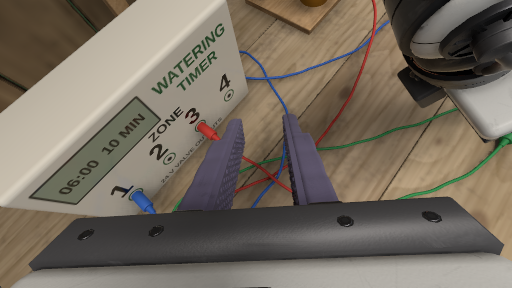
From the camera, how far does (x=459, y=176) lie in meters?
0.30

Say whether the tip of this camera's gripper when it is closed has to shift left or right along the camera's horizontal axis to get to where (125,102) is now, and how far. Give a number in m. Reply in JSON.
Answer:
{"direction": "left", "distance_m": 0.122}

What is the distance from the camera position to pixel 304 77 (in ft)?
1.26

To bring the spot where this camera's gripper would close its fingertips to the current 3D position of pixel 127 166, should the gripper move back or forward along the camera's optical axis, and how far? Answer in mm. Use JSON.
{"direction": "forward", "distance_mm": 49}

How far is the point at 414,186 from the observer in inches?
12.02

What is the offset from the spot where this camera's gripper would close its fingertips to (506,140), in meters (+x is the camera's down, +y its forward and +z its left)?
(0.009, 0.095, -0.317)

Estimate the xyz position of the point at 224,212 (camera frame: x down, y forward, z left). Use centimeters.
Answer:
(2.3, 7.9, 1.1)

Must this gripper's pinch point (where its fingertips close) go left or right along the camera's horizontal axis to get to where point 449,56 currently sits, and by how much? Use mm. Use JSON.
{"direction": "right", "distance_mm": 81}

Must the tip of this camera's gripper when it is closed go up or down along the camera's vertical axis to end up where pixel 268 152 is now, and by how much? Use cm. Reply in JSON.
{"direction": "down", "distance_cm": 2.6}

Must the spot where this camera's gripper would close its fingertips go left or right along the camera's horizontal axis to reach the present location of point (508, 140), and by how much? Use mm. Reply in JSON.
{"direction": "right", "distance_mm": 319}

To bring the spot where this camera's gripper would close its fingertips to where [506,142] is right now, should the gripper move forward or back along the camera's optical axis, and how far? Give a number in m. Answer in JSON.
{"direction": "forward", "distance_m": 0.094}

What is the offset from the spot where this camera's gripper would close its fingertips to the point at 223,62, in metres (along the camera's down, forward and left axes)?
(-0.085, 0.076, 0.046)

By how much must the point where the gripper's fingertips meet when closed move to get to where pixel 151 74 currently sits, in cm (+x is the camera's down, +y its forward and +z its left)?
(-5.0, 0.4, 10.1)

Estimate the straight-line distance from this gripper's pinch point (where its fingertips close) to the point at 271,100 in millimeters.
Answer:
177

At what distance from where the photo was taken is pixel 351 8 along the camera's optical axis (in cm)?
42.6

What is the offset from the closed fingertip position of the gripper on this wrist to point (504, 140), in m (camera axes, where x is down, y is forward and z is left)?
(0.009, 0.096, -0.315)

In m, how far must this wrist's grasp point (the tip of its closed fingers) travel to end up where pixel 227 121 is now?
0.17
